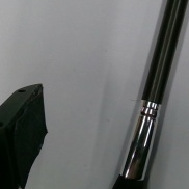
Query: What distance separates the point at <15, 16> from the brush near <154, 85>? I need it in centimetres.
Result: roughly 10.3 cm
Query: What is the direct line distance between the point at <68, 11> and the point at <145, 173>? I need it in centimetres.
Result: roughly 11.5 cm
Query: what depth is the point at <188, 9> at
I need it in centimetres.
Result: roughly 13.5 cm
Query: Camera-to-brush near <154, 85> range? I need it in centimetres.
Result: roughly 12.9 cm
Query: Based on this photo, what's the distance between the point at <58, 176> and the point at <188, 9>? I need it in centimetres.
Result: roughly 13.3 cm
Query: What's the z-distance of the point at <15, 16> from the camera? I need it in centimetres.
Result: roughly 15.5 cm
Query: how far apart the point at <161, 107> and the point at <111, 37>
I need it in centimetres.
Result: roughly 5.4 cm
